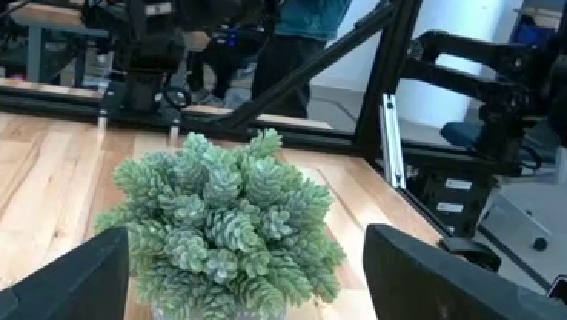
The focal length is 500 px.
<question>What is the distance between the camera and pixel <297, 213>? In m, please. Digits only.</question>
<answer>0.311</answer>
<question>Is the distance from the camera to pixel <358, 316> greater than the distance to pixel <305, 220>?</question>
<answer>yes</answer>
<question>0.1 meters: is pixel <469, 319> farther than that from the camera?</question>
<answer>no</answer>
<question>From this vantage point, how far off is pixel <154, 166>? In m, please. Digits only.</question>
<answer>0.314</answer>
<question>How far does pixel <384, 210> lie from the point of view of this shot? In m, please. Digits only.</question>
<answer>0.643</answer>
